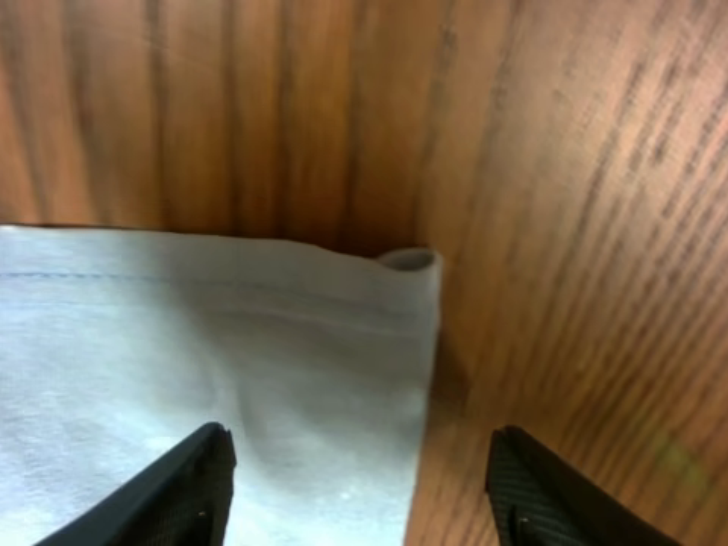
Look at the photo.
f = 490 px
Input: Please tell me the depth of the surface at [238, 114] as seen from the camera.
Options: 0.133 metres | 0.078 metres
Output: 0.078 metres
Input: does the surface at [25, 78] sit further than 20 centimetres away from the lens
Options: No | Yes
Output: No
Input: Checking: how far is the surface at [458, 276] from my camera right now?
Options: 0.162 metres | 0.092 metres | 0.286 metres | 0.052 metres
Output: 0.092 metres
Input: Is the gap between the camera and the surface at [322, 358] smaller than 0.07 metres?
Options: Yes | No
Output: No
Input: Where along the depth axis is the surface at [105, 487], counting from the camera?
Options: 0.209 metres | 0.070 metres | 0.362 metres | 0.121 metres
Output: 0.121 metres
